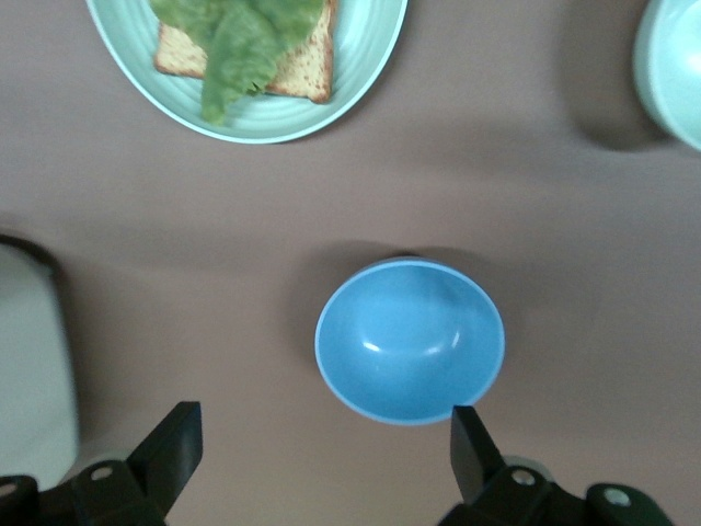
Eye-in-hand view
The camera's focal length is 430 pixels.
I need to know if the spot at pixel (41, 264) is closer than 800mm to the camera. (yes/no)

yes

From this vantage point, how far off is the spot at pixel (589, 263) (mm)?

327

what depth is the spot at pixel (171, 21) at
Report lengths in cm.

25.9

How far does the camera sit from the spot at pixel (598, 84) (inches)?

11.1

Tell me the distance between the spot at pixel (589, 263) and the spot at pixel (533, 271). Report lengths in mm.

42

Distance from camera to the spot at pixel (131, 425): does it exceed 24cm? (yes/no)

yes

